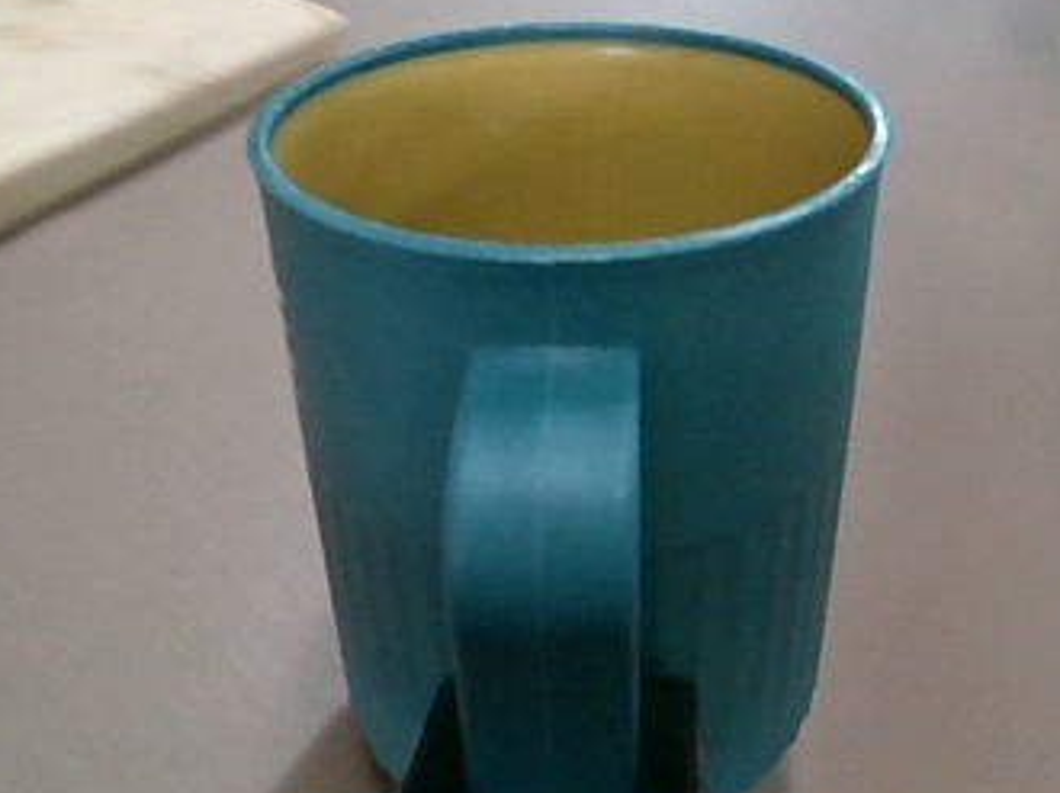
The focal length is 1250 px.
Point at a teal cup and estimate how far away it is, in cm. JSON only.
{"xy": [515, 380], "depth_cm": 12.4}
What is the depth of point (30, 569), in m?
0.207
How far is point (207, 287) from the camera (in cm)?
29.7
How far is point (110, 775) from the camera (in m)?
0.181
